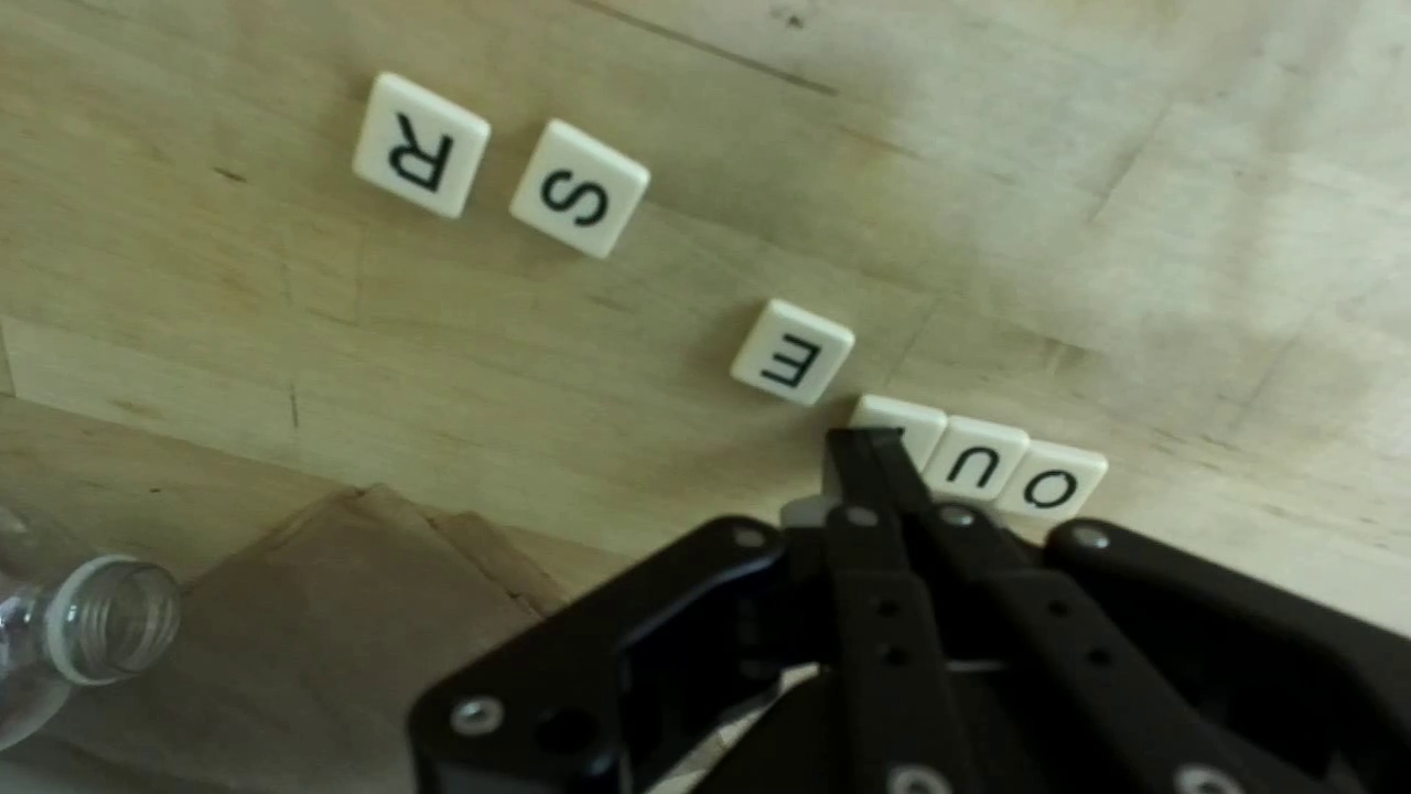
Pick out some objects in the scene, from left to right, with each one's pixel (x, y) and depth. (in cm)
1. clear plastic bottle: [71, 618], 17.4 cm
2. white letter tile: [416, 145], 13.4 cm
3. white letter tile: [574, 189], 13.8 cm
4. white letter tile: [793, 353], 16.2 cm
5. white letter tile: [975, 459], 17.3 cm
6. white letter tile: [1053, 481], 17.7 cm

